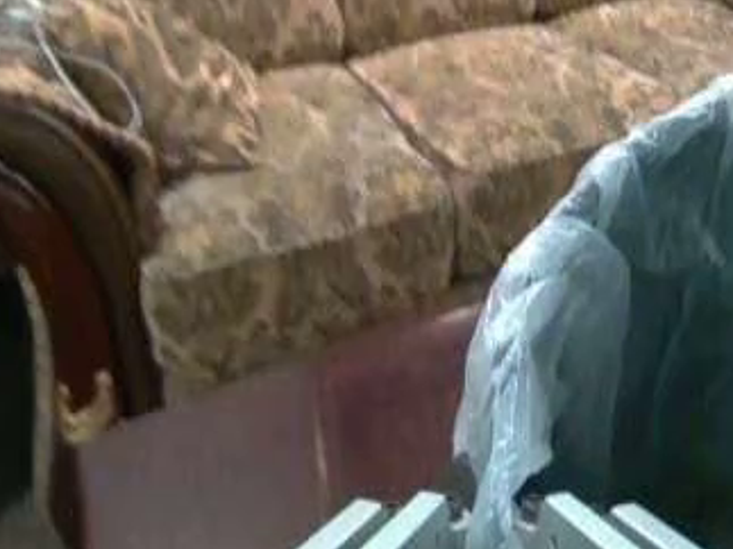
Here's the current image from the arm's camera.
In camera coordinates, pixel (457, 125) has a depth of 4.5 feet.
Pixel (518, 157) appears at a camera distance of 4.2 feet.
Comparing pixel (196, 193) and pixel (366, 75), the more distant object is pixel (366, 75).
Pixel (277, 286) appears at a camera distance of 3.9 feet.
